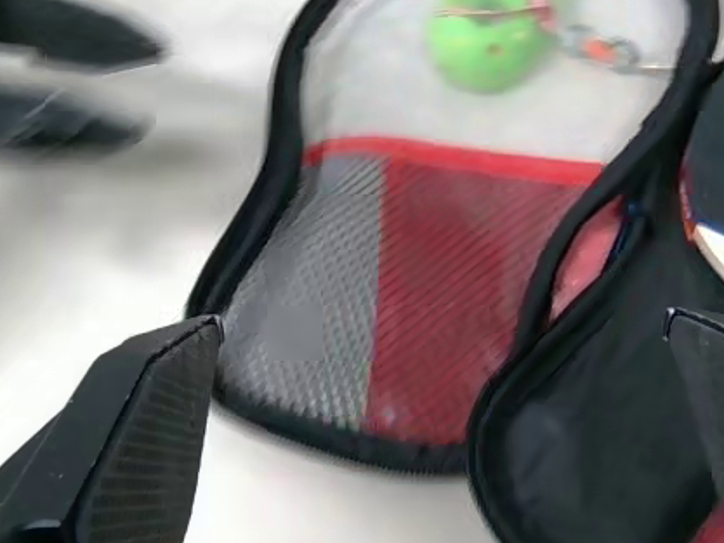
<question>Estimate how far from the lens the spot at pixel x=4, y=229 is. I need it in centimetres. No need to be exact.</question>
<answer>roughly 30 cm</answer>
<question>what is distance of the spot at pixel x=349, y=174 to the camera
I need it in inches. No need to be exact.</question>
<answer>roughly 11 in</answer>
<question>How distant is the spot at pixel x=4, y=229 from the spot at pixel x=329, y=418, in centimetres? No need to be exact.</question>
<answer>roughly 18 cm</answer>
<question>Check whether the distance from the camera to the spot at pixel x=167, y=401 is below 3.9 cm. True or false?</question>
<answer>false</answer>
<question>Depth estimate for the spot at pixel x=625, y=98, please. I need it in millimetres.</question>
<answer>roughly 265 mm</answer>
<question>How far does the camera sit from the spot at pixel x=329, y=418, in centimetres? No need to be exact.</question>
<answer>roughly 22 cm</answer>
